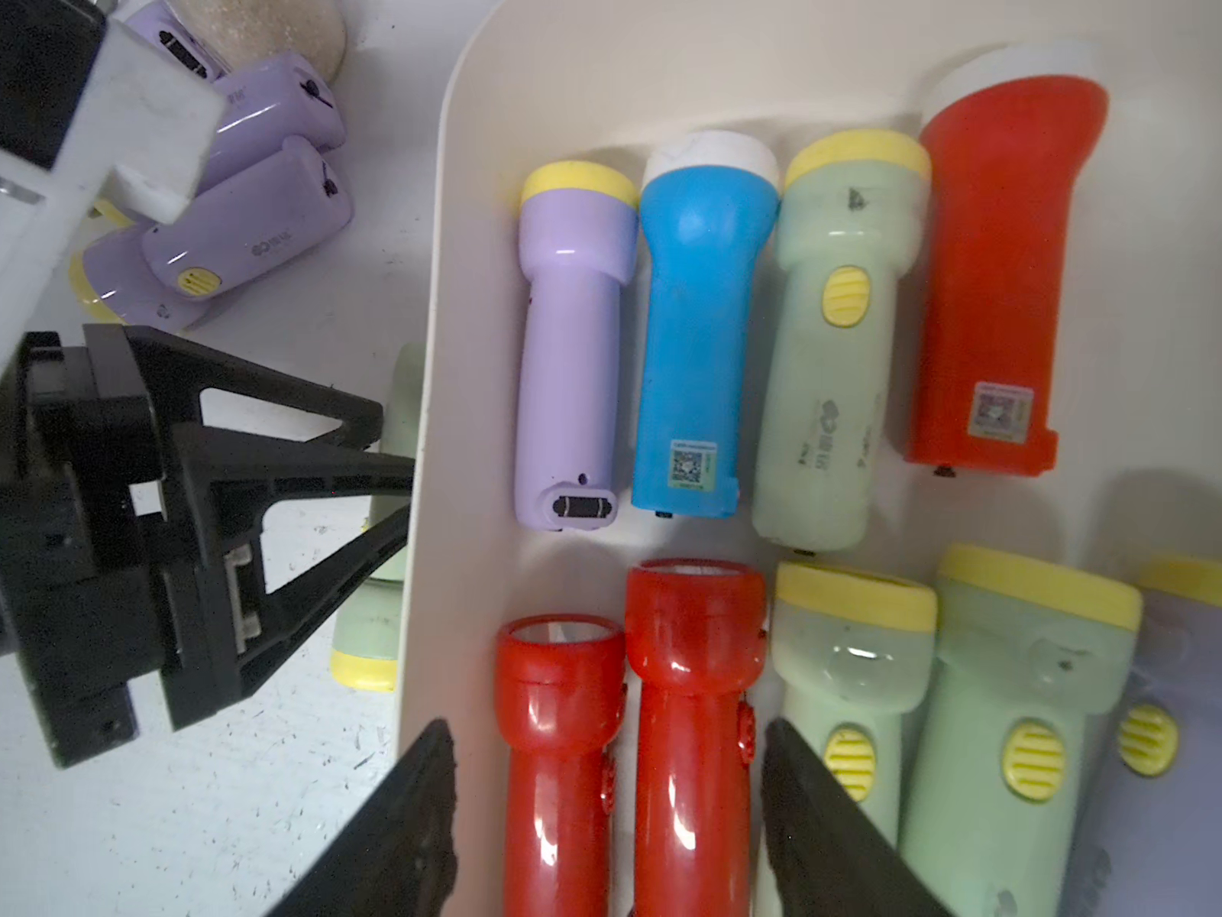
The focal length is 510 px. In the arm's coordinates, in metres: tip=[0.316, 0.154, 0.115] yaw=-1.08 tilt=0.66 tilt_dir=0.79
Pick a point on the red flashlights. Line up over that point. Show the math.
Red flashlights: at (559, 753)
Spot straight below the gripper: (658, 670)
Offset right in the picture ≈ -0.032 m
Offset up in the picture ≈ -0.025 m
Picture right, in the arm's axes = (cos(yaw), sin(yaw)) = (cos(-1.08), sin(-1.08)) = (0.471, -0.882)
Picture up, in the arm's axes = (-sin(yaw), cos(yaw)) = (0.882, 0.471)
Move = offset right × picture right + offset up × picture up = -0.032 × (0.471, -0.882) + (-0.025) × (0.882, 0.471) = (-0.037, 0.016) m
New position = tip + move = (0.316, 0.154) + (-0.037, 0.016) = (0.279, 0.170) m
Distance to move = √((-0.037)² + 0.016²) = 0.040 m
Lined up already (within 0.02 m)? 0.040 ≥ 0.02, so no
